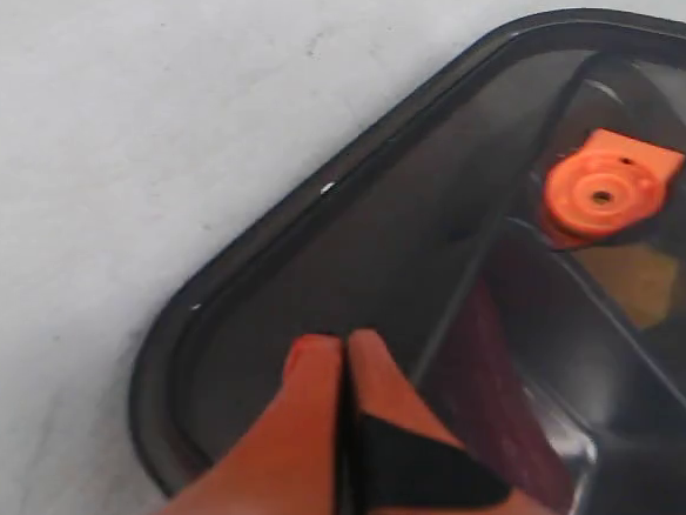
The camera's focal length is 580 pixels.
Q1. Can you tell if pixel (x=142, y=507) is closer to the camera than pixel (x=190, y=167)? (yes/no)
A1. Yes

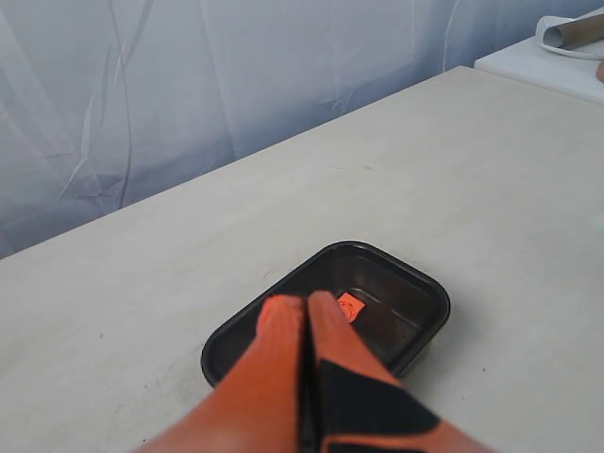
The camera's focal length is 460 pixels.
Q2. Can you tell if pixel (x=105, y=180) is closer to the camera than pixel (x=20, y=332)? (yes/no)
A2. No

